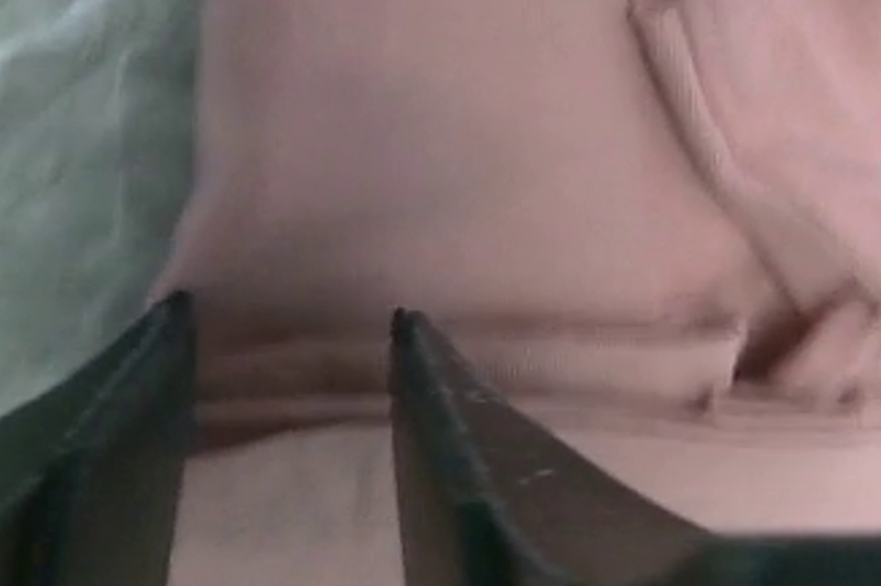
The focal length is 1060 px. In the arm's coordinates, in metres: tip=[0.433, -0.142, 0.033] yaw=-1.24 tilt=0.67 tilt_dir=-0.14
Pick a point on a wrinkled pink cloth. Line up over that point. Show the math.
Wrinkled pink cloth: at (703, 14)
Where the gripper would land: (283, 322)
Offset right in the picture ≈ 0.063 m
Offset up in the picture ≈ 0.042 m
Picture right, in the arm's axes = (cos(yaw), sin(yaw)) = (cos(-1.24), sin(-1.24)) = (0.325, -0.946)
Picture up, in the arm's axes = (-sin(yaw), cos(yaw)) = (0.946, 0.325)
Move = offset right * picture right + offset up * picture up = 0.063 * (0.325, -0.946) + 0.042 * (0.946, 0.325) = (0.060, -0.046) m
Target = tip + move = (0.433, -0.142) + (0.060, -0.046) = (0.493, -0.188) m
Distance to move = sqrt(0.060^2 + (-0.046)^2) = 0.076 m
Lined up to begin with (within 0.02 m)? 0.076 >= 0.02, so no
